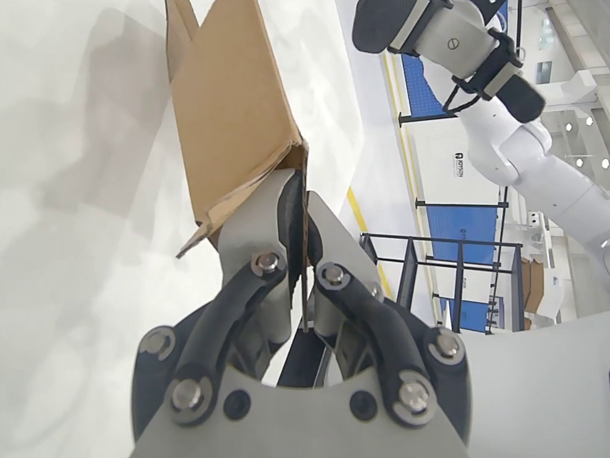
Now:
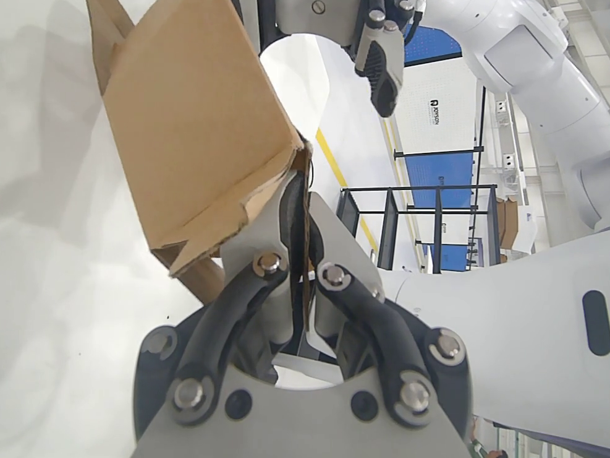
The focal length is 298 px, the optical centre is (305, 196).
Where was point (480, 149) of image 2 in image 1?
[505, 205]
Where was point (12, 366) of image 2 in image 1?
[80, 382]
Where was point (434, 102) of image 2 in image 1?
[459, 155]
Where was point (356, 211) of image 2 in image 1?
[375, 257]
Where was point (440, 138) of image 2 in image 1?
[464, 191]
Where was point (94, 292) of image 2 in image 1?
[154, 319]
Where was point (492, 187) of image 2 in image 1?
[517, 247]
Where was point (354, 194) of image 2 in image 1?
[374, 239]
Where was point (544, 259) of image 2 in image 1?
[572, 328]
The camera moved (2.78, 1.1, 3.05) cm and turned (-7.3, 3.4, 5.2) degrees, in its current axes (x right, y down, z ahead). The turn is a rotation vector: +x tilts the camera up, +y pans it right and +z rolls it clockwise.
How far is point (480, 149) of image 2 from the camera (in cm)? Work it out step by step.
Match in image 1: (505, 205)
Lens distortion: small
Corrected for the turn = (505, 205) rotated by (7.3, -3.4, -5.2) degrees = (480, 150)
Disparity in y = 150 − 149 = 1 px, too small to triangulate
Depth by eye ≈ 354.5 cm
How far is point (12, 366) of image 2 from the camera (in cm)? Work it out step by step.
Match in image 1: (80, 382)
Lens distortion: too large to triangulate
Depth by eye ≈ 16.9 cm
